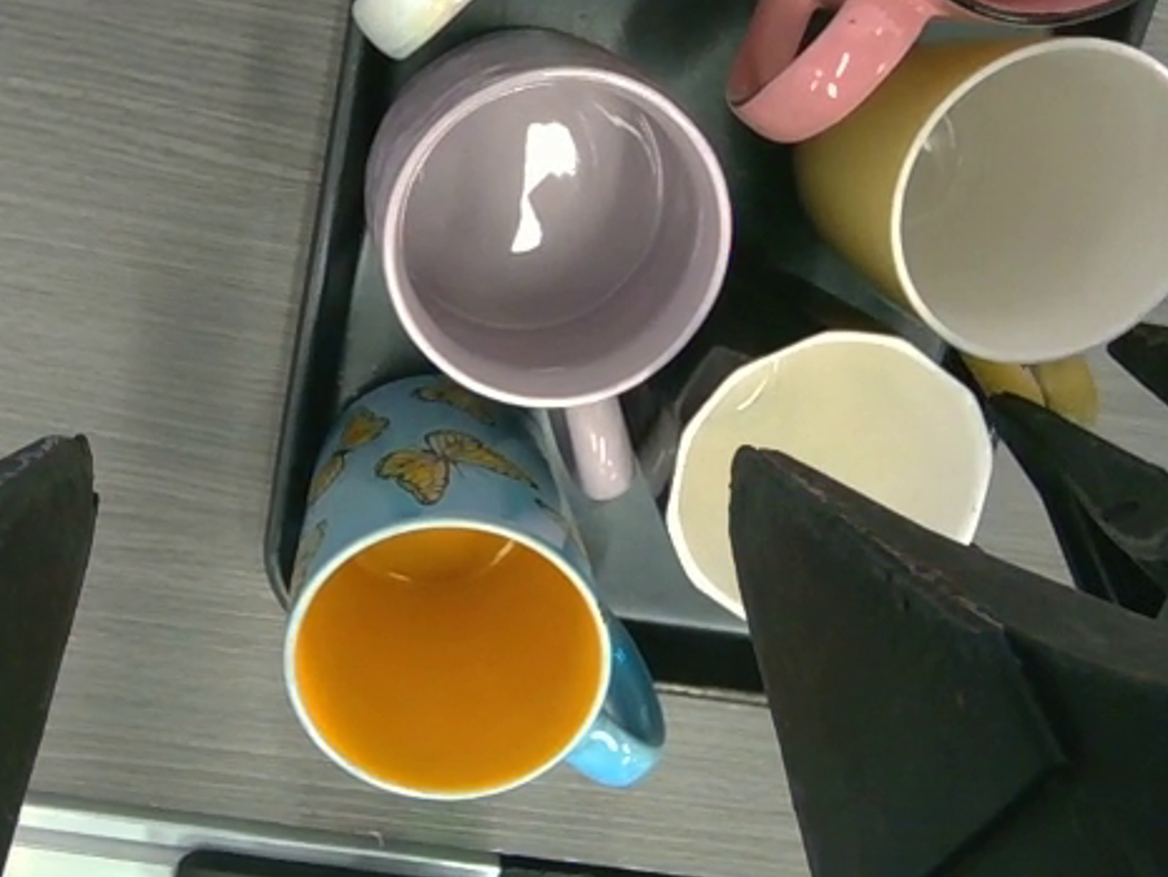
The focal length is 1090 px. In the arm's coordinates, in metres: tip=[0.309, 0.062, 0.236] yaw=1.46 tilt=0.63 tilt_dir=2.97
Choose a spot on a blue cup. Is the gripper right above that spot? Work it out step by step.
Blue cup: pixel (468, 674)
Going straight down, the gripper lands at: (394, 272)
Gap right in the image ≈ 0.020 m
Gap up in the image ≈ -0.120 m
Image right, in the arm's axes = (cos(yaw), sin(yaw)) = (cos(1.46), sin(1.46)) = (0.111, 0.994)
Image up, in the arm's axes = (-sin(yaw), cos(yaw)) = (-0.994, 0.111)
Move = gap right × image right + gap up × image up = 0.020 × (0.111, 0.994) + (-0.120) × (-0.994, 0.111) = (0.121, 0.007) m
New position = tip + move = (0.309, 0.062) + (0.121, 0.007) = (0.430, 0.069) m
Distance to move = √(0.121² + 0.007²) = 0.121 m
Lined up (within 0.02 m)? 0.121 ≥ 0.02, so no
